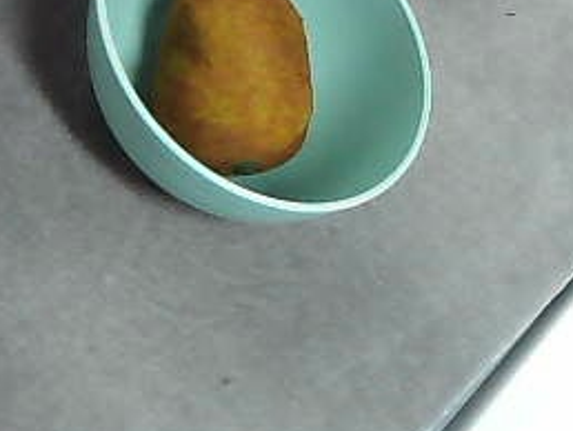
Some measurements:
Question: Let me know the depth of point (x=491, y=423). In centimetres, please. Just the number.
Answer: 38.3

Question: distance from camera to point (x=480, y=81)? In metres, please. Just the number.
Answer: 0.451

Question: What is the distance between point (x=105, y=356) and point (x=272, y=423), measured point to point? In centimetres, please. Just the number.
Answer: 6.1

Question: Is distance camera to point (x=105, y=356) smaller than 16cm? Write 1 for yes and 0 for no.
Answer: 0

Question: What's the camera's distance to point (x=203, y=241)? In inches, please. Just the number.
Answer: 14.0

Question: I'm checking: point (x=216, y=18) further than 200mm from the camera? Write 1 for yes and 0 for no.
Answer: 1

